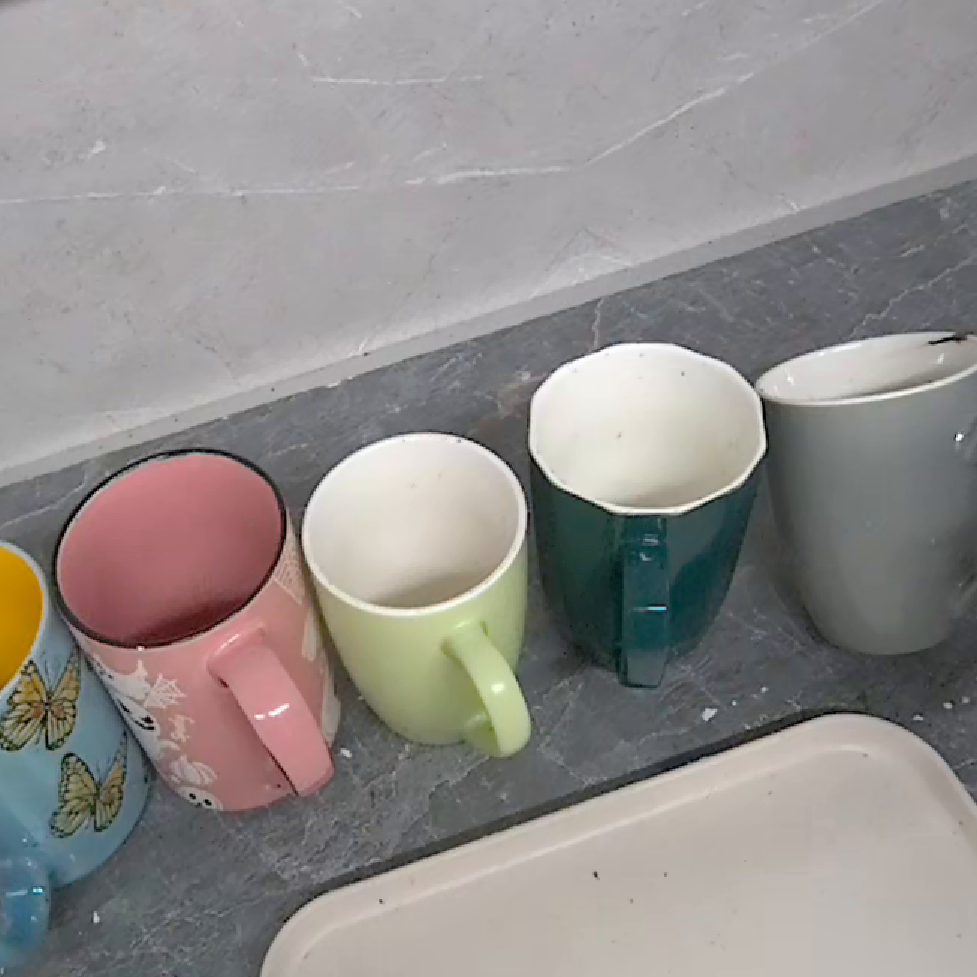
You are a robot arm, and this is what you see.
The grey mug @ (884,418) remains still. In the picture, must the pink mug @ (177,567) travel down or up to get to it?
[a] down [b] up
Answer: [b] up
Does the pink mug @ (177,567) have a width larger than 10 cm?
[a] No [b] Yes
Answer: [a] No
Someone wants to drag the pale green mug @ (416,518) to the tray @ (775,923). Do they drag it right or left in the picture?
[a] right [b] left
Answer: [a] right
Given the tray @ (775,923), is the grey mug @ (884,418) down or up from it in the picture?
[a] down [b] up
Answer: [b] up
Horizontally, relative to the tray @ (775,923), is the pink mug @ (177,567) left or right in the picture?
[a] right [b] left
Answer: [b] left
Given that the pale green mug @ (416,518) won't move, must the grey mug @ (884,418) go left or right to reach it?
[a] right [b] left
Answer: [b] left
